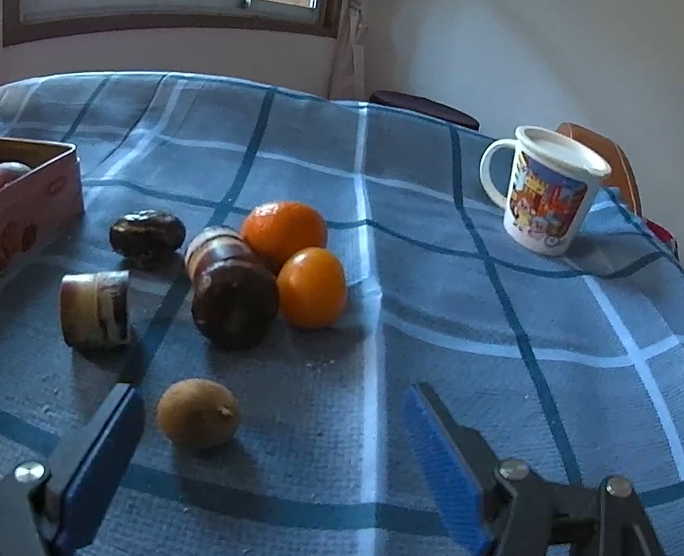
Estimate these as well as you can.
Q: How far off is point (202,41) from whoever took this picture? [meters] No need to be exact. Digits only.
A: 1.38
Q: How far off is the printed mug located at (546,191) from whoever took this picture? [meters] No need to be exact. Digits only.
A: 0.31
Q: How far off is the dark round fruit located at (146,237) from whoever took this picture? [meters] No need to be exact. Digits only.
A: 0.20
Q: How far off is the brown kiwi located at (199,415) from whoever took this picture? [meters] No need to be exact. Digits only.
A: 0.12
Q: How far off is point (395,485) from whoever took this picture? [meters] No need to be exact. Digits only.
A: 0.13
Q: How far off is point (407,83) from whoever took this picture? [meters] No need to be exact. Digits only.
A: 2.38
